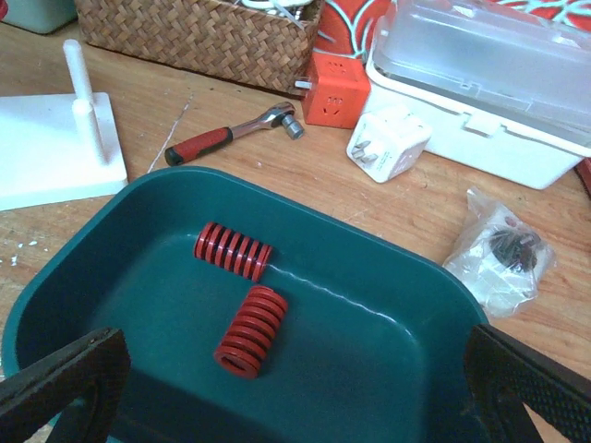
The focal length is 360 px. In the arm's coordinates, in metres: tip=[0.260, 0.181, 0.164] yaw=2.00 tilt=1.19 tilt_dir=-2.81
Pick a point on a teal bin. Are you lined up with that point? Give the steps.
Teal bin: at (364, 364)
Spot straight below the gripper: (239, 438)
Offset right in the picture ≈ 0.083 m
Offset up in the picture ≈ 0.049 m
Picture right, in the arm's axes = (cos(yaw), sin(yaw)) = (cos(2.00), sin(2.00)) = (-0.416, 0.909)
Picture up, in the arm's axes = (-sin(yaw), cos(yaw)) = (-0.909, -0.416)
Move = offset right * picture right + offset up * picture up = 0.083 * (-0.416, 0.909) + 0.049 * (-0.909, -0.416) = (-0.079, 0.055) m
Target = tip + move = (0.260, 0.181) + (-0.079, 0.055) = (0.181, 0.236) m
Distance to move = sqrt((-0.079)^2 + 0.055^2) = 0.096 m
Lined up (within 0.02 m)? 0.096 >= 0.02, so no
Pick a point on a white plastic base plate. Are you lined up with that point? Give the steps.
White plastic base plate: at (48, 166)
Spot straight below the gripper: (239, 438)
Offset right in the picture ≈ -0.170 m
Offset up in the picture ≈ 0.174 m
Picture right, in the arm's axes = (cos(yaw), sin(yaw)) = (cos(2.00), sin(2.00)) = (-0.416, 0.909)
Picture up, in the arm's axes = (-sin(yaw), cos(yaw)) = (-0.909, -0.416)
Move = offset right * picture right + offset up * picture up = -0.170 * (-0.416, 0.909) + 0.174 * (-0.909, -0.416) = (-0.087, -0.227) m
Target = tip + move = (0.260, 0.181) + (-0.087, -0.227) = (0.173, -0.046) m
Distance to move = sqrt((-0.087)^2 + (-0.227)^2) = 0.243 m
Lined up (within 0.02 m)? 0.243 >= 0.02, so no
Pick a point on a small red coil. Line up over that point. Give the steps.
Small red coil: at (241, 353)
Spot straight below the gripper: (239, 438)
Offset right in the picture ≈ -0.005 m
Offset up in the picture ≈ 0.040 m
Picture right, in the arm's axes = (cos(yaw), sin(yaw)) = (cos(2.00), sin(2.00)) = (-0.416, 0.909)
Picture up, in the arm's axes = (-sin(yaw), cos(yaw)) = (-0.909, -0.416)
Move = offset right * picture right + offset up * picture up = -0.005 * (-0.416, 0.909) + 0.040 * (-0.909, -0.416) = (-0.034, -0.021) m
Target = tip + move = (0.260, 0.181) + (-0.034, -0.021) = (0.226, 0.160) m
Distance to move = sqrt((-0.034)^2 + (-0.021)^2) = 0.040 m
Lined up before moving (within 0.02 m)? 0.040 >= 0.02, so no
